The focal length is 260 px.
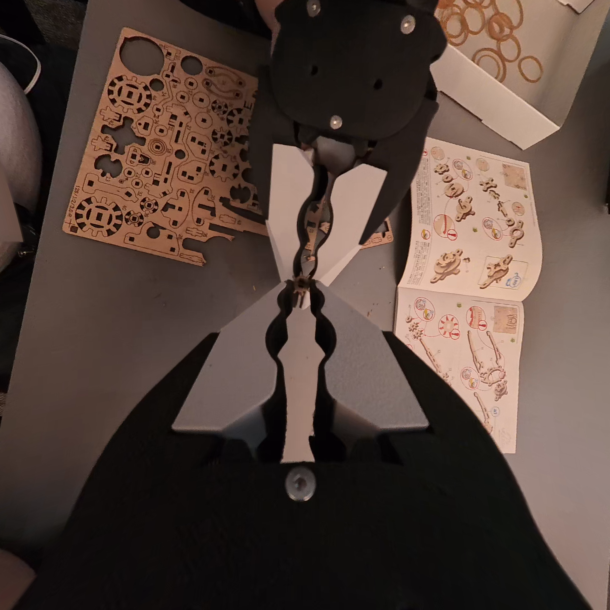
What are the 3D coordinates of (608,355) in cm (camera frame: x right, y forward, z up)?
(34.0, 28.7, -5.6)

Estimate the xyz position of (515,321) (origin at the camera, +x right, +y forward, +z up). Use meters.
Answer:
(0.214, 0.260, -0.017)

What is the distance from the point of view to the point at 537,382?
0.266 meters

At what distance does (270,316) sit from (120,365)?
0.159 metres

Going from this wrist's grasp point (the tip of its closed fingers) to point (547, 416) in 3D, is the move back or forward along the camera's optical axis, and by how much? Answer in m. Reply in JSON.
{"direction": "forward", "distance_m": 0.115}

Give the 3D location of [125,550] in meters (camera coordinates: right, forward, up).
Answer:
(-0.030, 0.042, -0.040)

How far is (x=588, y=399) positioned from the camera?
0.917ft

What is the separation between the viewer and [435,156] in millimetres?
245

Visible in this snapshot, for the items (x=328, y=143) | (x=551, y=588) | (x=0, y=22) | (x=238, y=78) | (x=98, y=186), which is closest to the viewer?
(x=551, y=588)

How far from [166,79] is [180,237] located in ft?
0.410

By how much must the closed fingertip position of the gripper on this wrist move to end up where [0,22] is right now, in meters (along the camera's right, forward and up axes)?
(-0.404, 0.188, 0.363)

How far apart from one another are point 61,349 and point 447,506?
24.5 cm

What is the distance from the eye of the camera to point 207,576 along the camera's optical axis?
0.040m

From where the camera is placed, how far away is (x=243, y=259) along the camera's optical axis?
212 millimetres

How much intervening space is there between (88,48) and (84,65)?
14mm

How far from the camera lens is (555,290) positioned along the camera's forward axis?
0.274 metres

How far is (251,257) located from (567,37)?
0.428 meters

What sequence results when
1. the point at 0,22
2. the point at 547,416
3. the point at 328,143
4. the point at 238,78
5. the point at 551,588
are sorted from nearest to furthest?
1. the point at 551,588
2. the point at 328,143
3. the point at 238,78
4. the point at 547,416
5. the point at 0,22

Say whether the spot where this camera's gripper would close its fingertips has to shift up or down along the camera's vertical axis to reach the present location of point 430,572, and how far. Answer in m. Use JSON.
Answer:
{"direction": "down", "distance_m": 0.055}

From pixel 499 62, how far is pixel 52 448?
526 millimetres

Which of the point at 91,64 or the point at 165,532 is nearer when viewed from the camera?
the point at 165,532

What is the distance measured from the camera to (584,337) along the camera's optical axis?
0.920 feet

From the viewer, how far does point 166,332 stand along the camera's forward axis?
199 millimetres

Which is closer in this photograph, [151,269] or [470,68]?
[151,269]

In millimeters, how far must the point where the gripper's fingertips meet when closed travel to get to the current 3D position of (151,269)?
127

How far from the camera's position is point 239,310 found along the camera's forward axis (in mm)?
211

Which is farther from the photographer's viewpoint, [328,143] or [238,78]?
[238,78]
